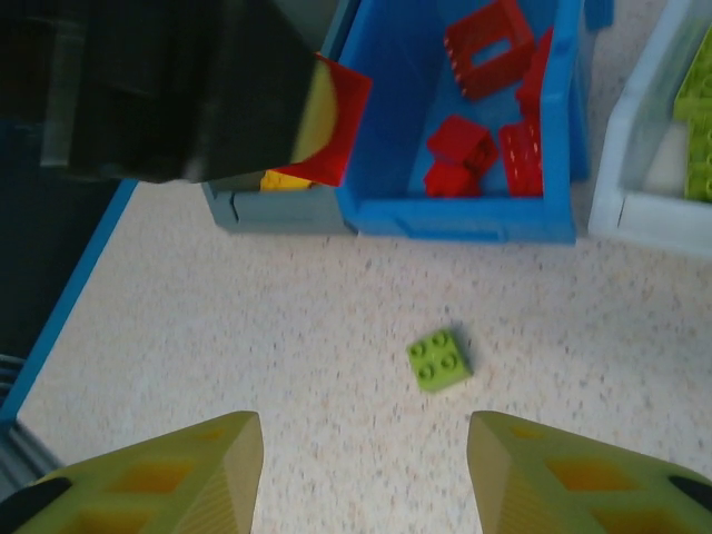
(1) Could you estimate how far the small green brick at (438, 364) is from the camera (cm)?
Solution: About 27.6 cm.
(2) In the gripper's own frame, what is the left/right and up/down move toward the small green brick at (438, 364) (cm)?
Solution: 4.9 cm right, 10.3 cm down.
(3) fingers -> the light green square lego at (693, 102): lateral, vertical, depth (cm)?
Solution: 19.5 cm right, 4.9 cm up, 20.3 cm forward.
